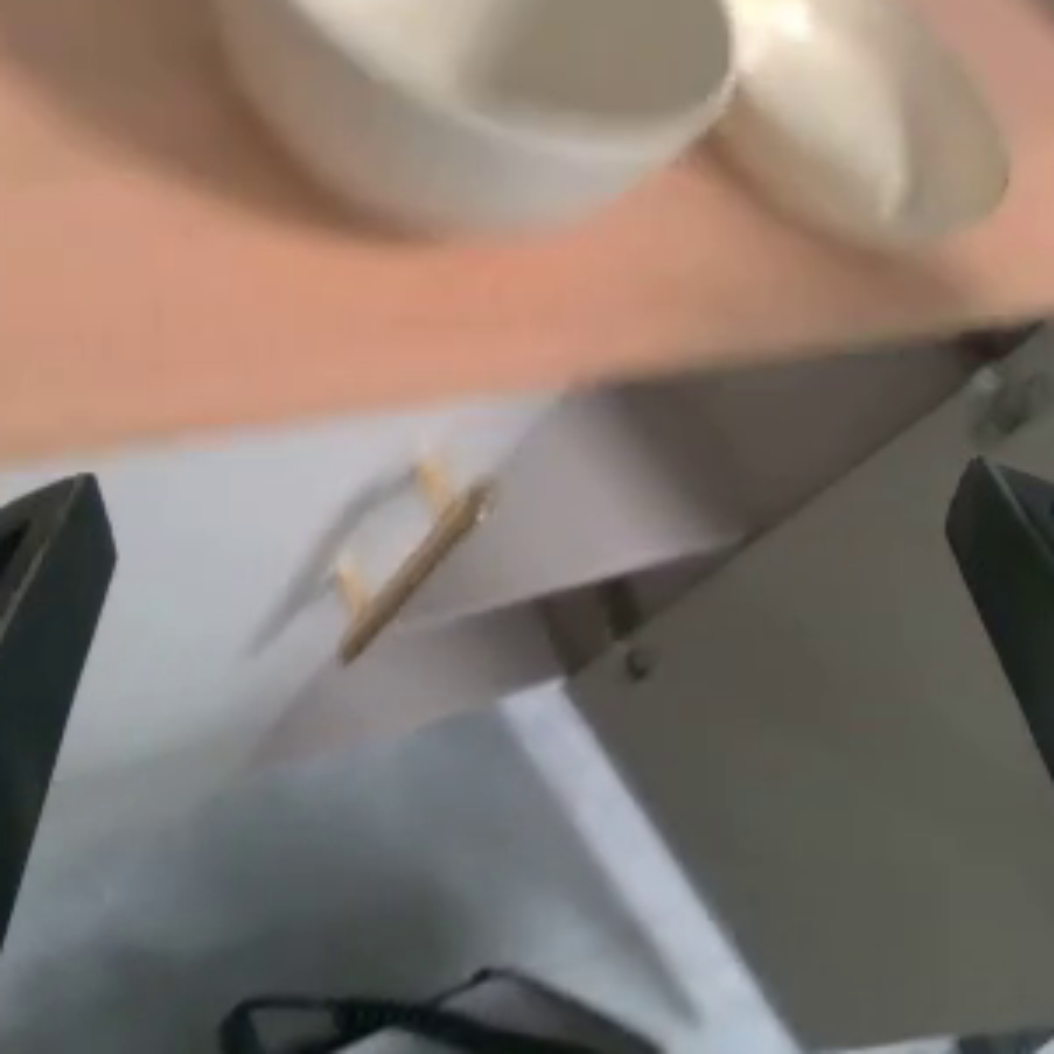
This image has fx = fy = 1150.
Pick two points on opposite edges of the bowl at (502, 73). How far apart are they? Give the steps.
Real size ≈ 12.9 cm
Edges: (236, 73), (730, 73)
Apparent size = 730 - 236 = 494 px
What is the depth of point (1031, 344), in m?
0.636
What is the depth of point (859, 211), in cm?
39.1
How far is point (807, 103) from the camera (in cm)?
41.5
